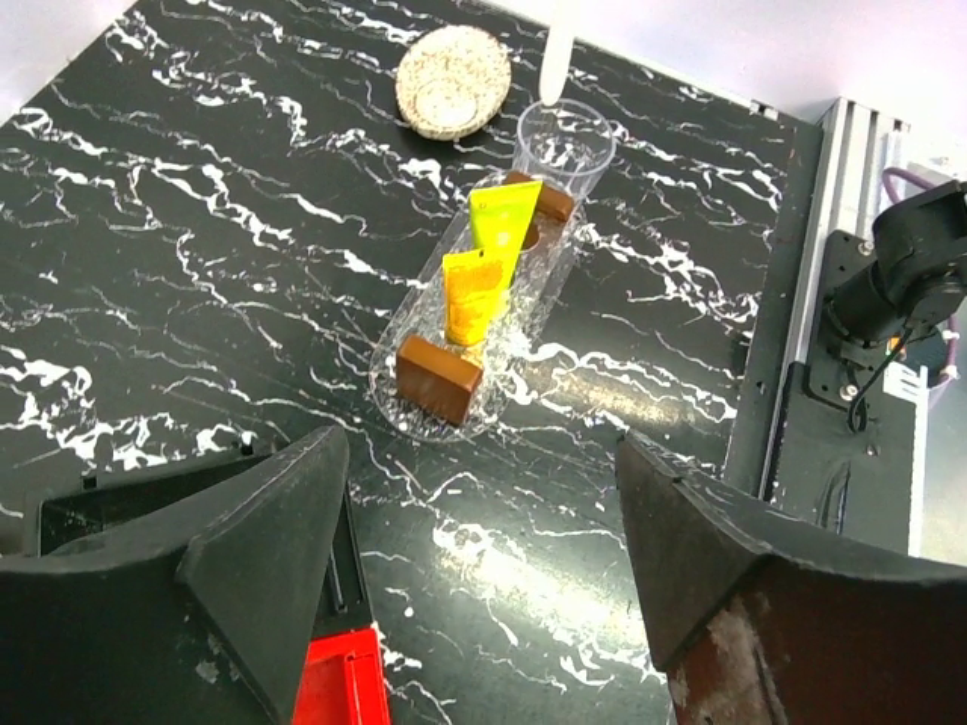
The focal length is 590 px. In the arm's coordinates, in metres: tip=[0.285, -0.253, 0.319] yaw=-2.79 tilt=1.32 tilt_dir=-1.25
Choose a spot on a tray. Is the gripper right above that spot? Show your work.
Tray: pixel (546, 265)
Spot straight below the gripper: (428, 580)
Gap right in the image ≈ 0.076 m
Gap up in the image ≈ 0.225 m
Image right, in the arm's axes = (cos(yaw), sin(yaw)) = (cos(-2.79), sin(-2.79)) = (-0.939, -0.344)
Image up, in the arm's axes = (-sin(yaw), cos(yaw)) = (0.344, -0.939)
Move = gap right × image right + gap up × image up = 0.076 × (-0.939, -0.344) + 0.225 × (0.344, -0.939) = (0.006, -0.237) m
Target = tip + move = (0.285, -0.253) + (0.006, -0.237) = (0.291, -0.490) m
Length of the move = √(0.006² + (-0.237)²) = 0.237 m
Lined up (within 0.02 m)? 0.237 ≥ 0.02, so no
